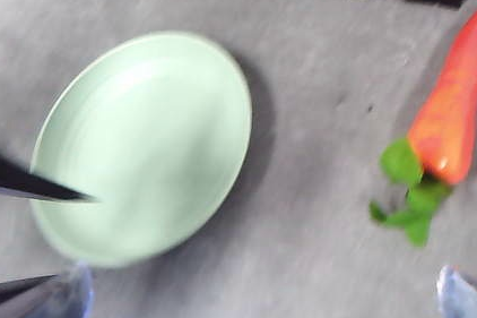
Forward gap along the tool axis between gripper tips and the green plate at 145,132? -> 31.3 centimeters along the approach axis.
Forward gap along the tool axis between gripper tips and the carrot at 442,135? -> 18.8 centimeters along the approach axis.
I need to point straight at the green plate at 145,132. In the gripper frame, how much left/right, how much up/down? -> Move 10.7 centimeters to the left and 4.8 centimeters down.
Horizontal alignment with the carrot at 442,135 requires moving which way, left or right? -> Hmm, right.
